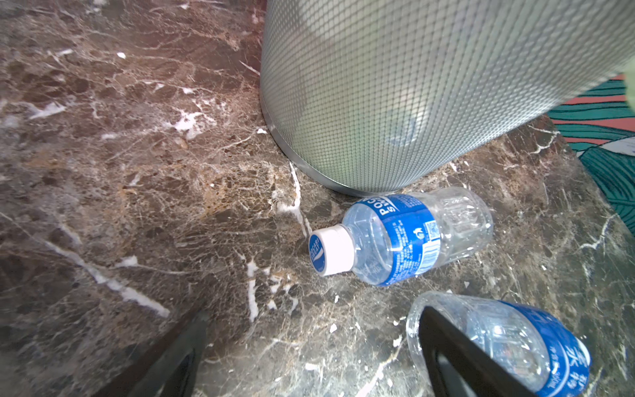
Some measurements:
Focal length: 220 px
**Do you know how wide the white cap near [331, 247] is? Tell me briefly.**
Best guess: 3.3 cm.

**Find the depth of the white cap near [331, 247]. Tell me briefly.**
Somewhere near 14.8 cm.

**How far is the white cap near [331, 247] to the blue-labelled bottle near [398, 235]? Tell me briefly.**
I get 4.6 cm.

